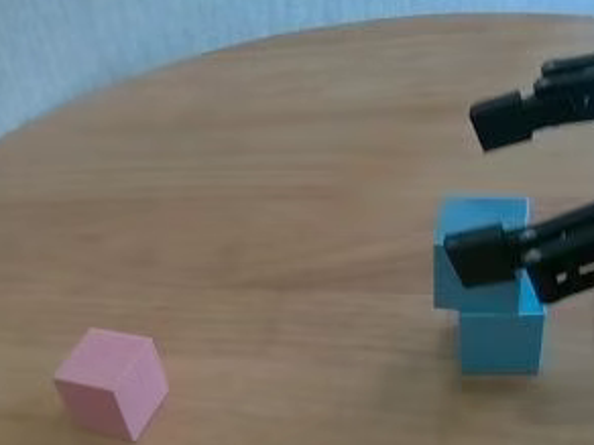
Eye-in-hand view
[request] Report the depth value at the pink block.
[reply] 301 millimetres
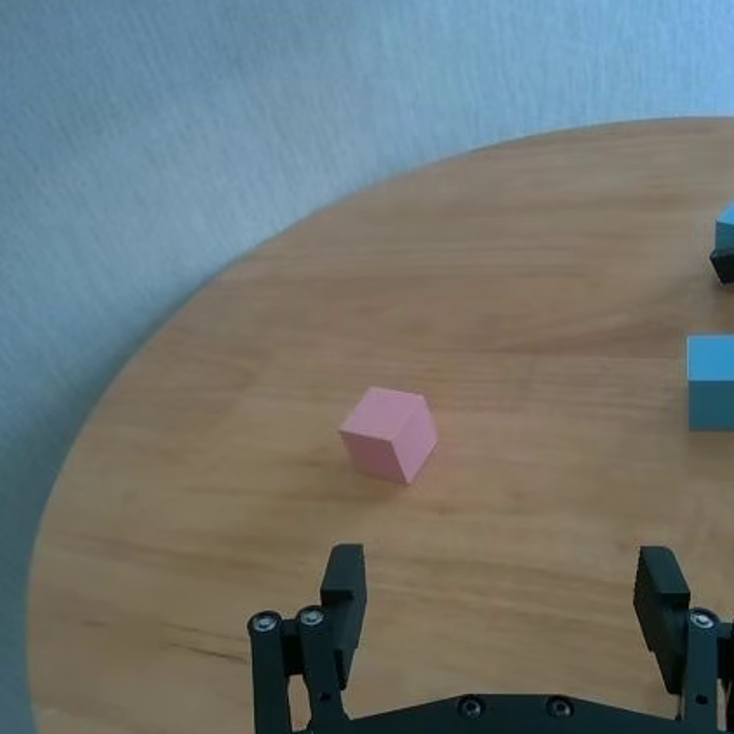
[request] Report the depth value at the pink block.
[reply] 302 millimetres
